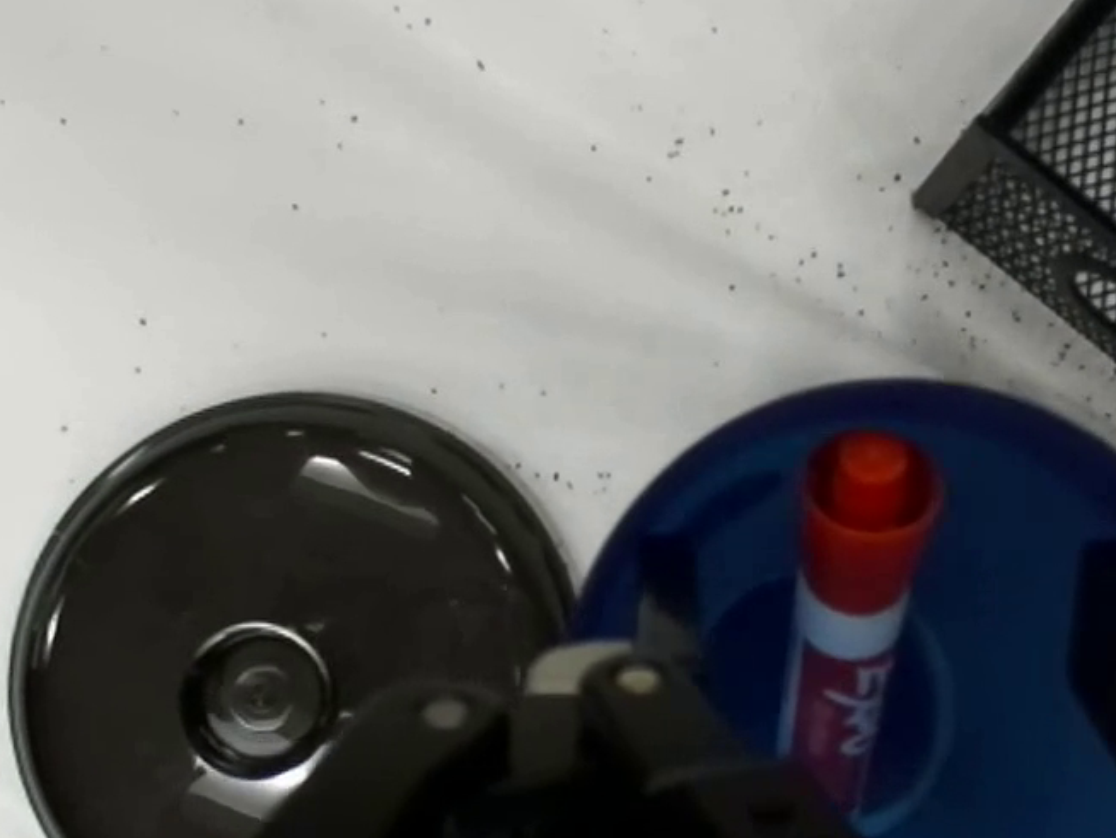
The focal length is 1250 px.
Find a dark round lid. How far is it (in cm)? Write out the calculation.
Pixel: (302, 558)
Edges: (22, 776), (482, 459)
Apparent span = √((482 − 22)² + (776 − 459)²) = 559 px
Physical span ≈ 11.5 cm
Depth = focal length × physical span / apparent span = 1250 × 11.5 / 559 = 25.7 cm
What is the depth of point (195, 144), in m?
0.271
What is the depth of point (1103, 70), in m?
0.272
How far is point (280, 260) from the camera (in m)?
0.270
